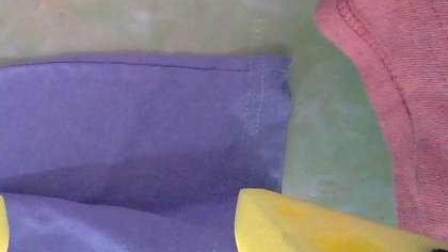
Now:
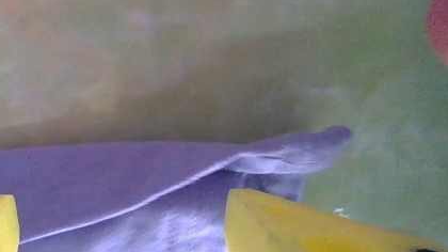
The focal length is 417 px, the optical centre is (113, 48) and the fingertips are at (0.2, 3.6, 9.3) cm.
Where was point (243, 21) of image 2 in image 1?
[213, 20]
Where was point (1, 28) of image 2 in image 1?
[46, 19]
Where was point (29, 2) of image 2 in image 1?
[66, 2]
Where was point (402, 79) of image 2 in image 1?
[328, 66]
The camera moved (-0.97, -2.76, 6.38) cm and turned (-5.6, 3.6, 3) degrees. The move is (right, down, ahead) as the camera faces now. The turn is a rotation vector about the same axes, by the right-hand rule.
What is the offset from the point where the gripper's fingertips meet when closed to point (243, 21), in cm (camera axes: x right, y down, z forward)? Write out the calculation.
In image 1: (213, 20)
Lens distortion: small
Corrected for the turn = (213, 20) rotated by (5.6, -3.6, -3) degrees = (184, -25)
Disparity in x = 184 - 243 = -59 px
Pixels from centre = 184 - 113 = 71 px
Depth = (focal length * move right - pixels from centre * move ahead) / disparity = (417 * (-0.97) - 71 * 6.38) / (-59) = (-404.49 - 452.98) / (-59) = -857.47 / (-59) = 14.5 cm
Right of the camera = (x - centre x) * depth / focal length = (243 - 113) * 14.5 / 417 = 4.5 cm
Down from the camera = (y - centre y) * depth / focal length = (21 - 48) * 14.5 / 417 = -0.9 cm
From the fingertips = (right, down, depth) - fingertips = (4.5, -0.9, 14.5) - (0.2, 3.6, 9.3) = (4.3, -4.5, 5.2) cm
Between the fingers? no
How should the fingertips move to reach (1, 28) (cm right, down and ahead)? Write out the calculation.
In image 1: (46, 19)
Lens distortion: small
Corrected for the turn = (46, 19) rotated by (5.6, -3.6, -3) degrees = (15, -19)
Disparity in y = -19 - 28 = -47 px
Pixels from centre = -19 - 48 = -67 px
Depth = (focal length * move down - pixels from centre * move ahead) / disparity = (417 * (-2.76) - (-67) * 6.38) / (-47) = (-1150.92 - (-427.46)) / (-47) = -723.46 / (-47) = 15.4 cm
Right of the camera = (x - centre x) * depth / focal length = (1 - 113) * 15.4 / 417 = -4.1 cm
Down from the camera = (y - centre y) * depth / focal length = (28 - 48) * 15.4 / 417 = -0.7 cm
From the fingertips = (right, down, depth) - fingertips = (-4.1, -0.7, 15.4) - (0.2, 3.6, 9.3) = (-4.3, -4.3, 6.1) cm
Between the fingers? no
